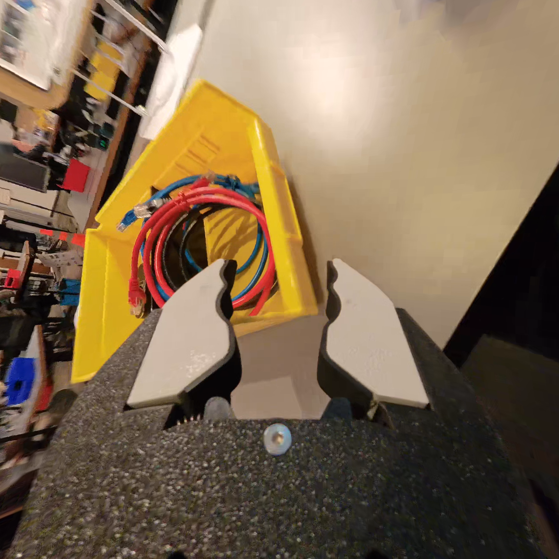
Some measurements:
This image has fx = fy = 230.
Distance of the spot at pixel (488, 282) from the lens? Don't use digits. -> Fifteen centimetres
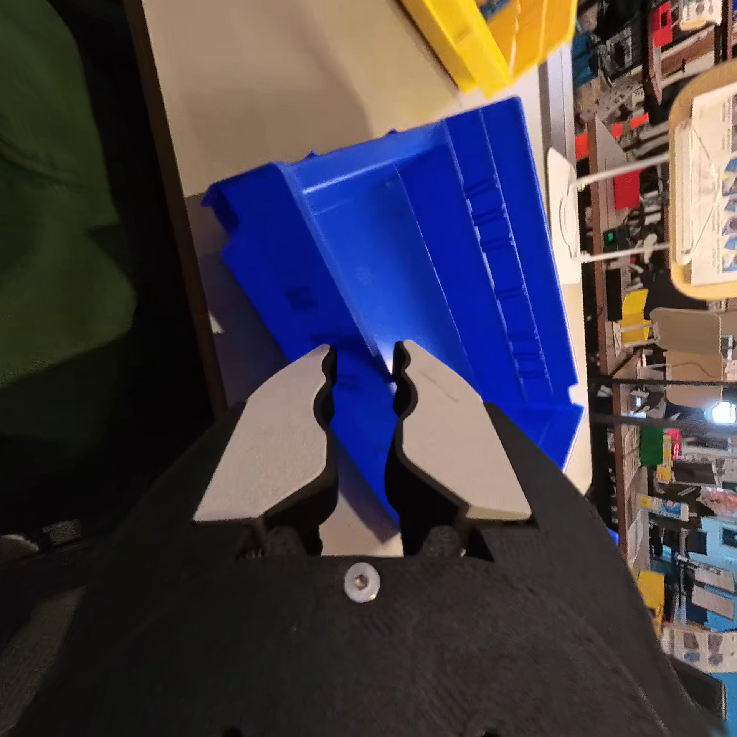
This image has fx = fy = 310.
Distance of the spot at pixel (86, 394) from the lens? Don't use digits. -> Twenty centimetres
